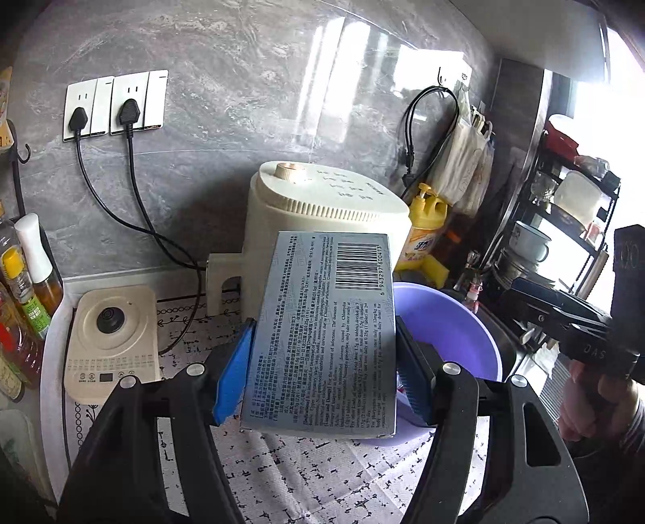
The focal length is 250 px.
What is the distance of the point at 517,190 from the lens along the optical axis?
0.553m

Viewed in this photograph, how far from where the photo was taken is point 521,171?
1.748 ft

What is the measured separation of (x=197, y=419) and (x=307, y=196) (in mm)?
222

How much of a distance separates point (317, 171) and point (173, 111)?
0.793 ft

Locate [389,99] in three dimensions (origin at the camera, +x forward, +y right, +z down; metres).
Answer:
(0.423, 0.139, -0.327)

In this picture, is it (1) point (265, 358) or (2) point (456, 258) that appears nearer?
(1) point (265, 358)

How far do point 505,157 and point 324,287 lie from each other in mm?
792

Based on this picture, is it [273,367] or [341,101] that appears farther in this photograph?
[341,101]

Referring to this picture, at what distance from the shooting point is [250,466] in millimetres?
212

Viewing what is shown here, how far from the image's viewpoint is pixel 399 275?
0.630 metres

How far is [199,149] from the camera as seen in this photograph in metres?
0.323

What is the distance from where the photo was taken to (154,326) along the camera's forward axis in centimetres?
31.8

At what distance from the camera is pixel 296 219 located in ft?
0.761

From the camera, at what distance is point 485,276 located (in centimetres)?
66.4

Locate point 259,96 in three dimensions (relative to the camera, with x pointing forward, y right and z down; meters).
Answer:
(0.319, -0.097, -0.253)

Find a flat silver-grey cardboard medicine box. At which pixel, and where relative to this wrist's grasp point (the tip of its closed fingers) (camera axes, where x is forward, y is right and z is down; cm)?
(322, 334), offset (-2.8, 0.1, -0.2)

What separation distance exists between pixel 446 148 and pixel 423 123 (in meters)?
0.089

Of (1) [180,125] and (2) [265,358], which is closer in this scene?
(2) [265,358]
